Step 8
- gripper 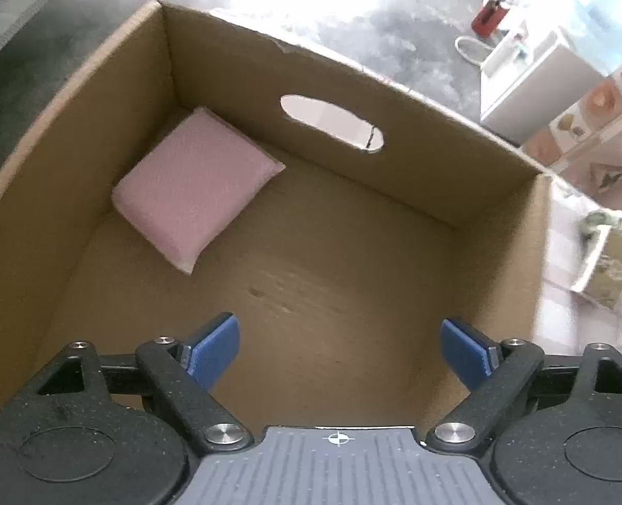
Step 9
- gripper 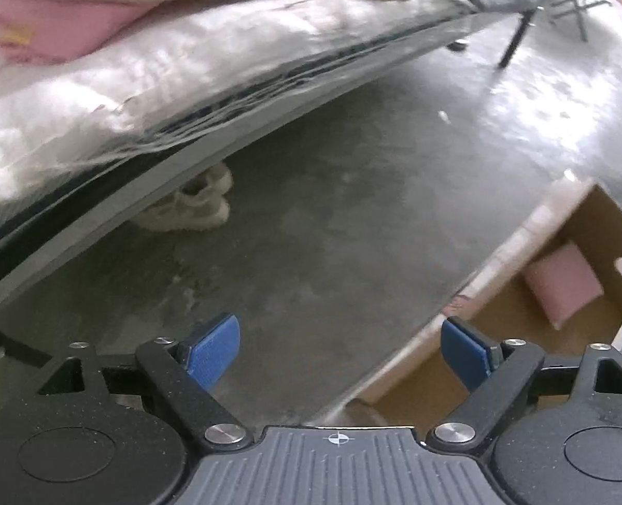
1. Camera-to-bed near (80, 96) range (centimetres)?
33.2 centimeters
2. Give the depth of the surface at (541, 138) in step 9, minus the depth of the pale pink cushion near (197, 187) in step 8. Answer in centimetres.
83.3 centimeters
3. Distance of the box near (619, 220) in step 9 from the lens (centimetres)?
35.5 centimeters
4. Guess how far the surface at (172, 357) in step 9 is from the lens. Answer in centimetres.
9.8 centimeters
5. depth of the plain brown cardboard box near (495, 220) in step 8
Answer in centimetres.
24.6 centimeters
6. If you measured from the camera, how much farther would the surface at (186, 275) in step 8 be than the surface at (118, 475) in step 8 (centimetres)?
21.6 centimeters
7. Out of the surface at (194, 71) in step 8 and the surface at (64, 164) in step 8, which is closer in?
the surface at (64, 164) in step 8
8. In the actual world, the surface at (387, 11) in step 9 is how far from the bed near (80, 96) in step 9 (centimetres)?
42.8 centimeters
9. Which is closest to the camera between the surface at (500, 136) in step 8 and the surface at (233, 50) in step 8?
the surface at (233, 50) in step 8
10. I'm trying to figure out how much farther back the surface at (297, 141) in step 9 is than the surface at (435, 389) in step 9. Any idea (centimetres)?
63.0 centimeters
